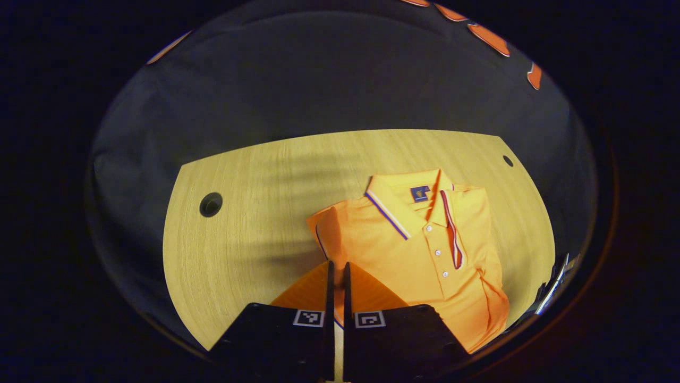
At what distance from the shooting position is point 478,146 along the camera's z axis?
1.317 feet

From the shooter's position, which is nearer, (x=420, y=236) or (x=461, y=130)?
(x=420, y=236)

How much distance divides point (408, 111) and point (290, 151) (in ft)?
0.986

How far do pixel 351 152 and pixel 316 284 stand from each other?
30.6cm

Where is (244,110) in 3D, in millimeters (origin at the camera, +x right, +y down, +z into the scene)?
(-189, -187, 260)

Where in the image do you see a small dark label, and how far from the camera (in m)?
[420, 193], 0.295 m

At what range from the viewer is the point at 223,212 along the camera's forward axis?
27.1 centimetres

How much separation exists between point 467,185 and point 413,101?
252mm

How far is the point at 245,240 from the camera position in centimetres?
24.6

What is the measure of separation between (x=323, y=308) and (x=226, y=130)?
0.393m

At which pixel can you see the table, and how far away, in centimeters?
(249, 212), 27.4 centimeters

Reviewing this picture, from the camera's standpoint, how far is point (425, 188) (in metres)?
0.300

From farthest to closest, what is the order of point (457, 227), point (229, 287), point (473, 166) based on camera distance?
point (473, 166)
point (457, 227)
point (229, 287)

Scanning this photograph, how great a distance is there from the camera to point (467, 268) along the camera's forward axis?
21.3cm

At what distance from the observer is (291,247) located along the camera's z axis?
24.4 centimetres

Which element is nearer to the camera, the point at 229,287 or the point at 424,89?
the point at 229,287

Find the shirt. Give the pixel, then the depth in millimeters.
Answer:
(425, 255), 235 millimeters

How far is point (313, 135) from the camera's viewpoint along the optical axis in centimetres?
37.7

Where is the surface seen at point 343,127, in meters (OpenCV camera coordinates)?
(0.009, -0.177, 0.370)

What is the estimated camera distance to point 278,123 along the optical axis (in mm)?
320
